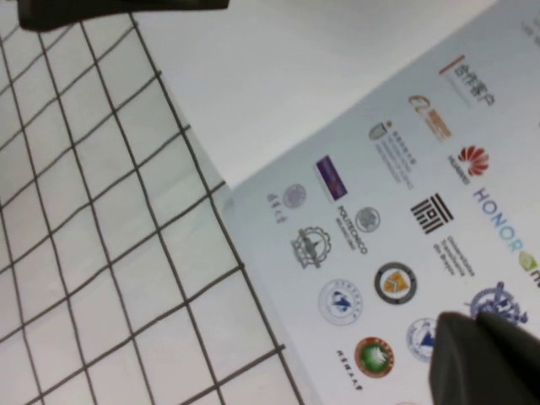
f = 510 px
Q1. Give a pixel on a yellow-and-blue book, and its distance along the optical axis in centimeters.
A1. not visible

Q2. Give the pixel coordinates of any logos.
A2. [367, 219]

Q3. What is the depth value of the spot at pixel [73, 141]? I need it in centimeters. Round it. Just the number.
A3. 37

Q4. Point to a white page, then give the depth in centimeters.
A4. [278, 77], 30 cm

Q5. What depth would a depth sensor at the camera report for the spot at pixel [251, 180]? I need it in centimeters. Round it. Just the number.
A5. 29

